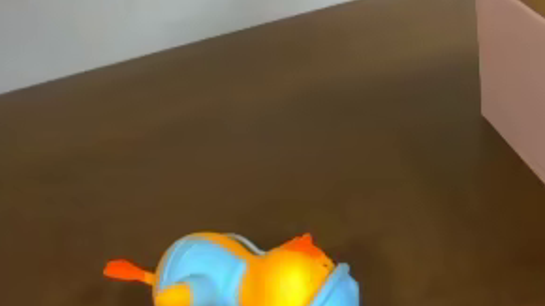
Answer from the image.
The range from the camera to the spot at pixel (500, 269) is 0.310 m.
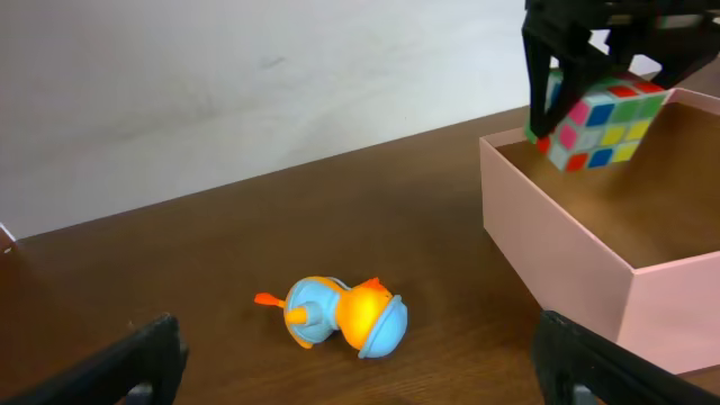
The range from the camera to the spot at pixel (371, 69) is 0.572 m.
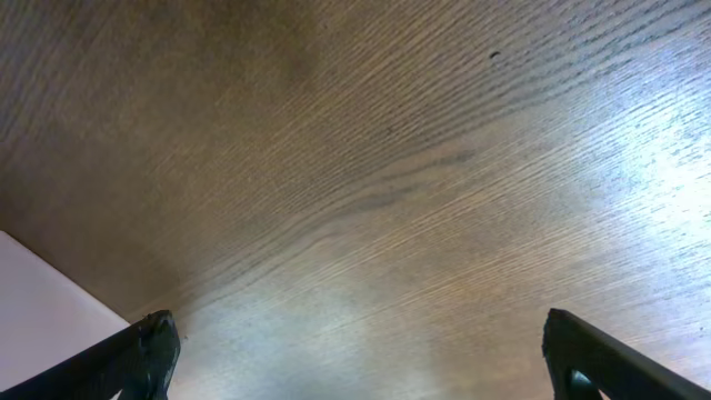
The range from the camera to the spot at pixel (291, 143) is 0.205 m.
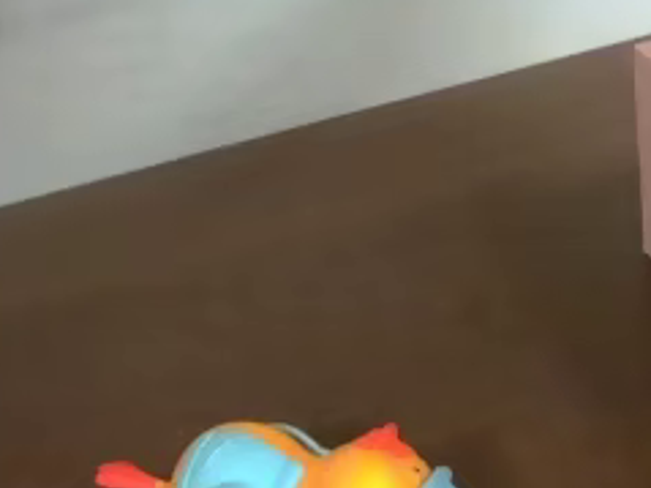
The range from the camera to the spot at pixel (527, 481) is 0.317 m.
